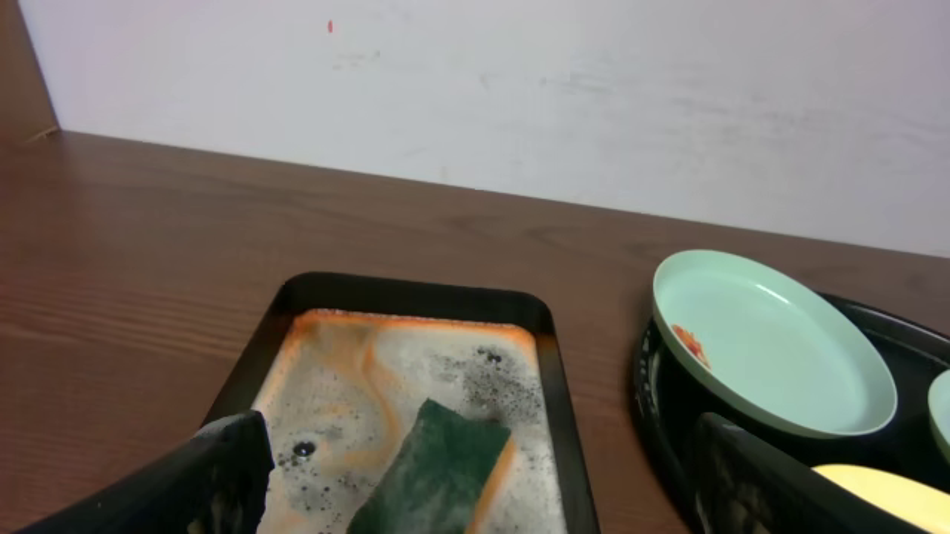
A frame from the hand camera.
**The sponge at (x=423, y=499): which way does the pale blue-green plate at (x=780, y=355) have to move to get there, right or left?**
left

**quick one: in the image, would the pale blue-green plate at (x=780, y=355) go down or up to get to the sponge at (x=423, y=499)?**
down

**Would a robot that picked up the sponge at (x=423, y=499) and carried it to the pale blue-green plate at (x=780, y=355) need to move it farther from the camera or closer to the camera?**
farther

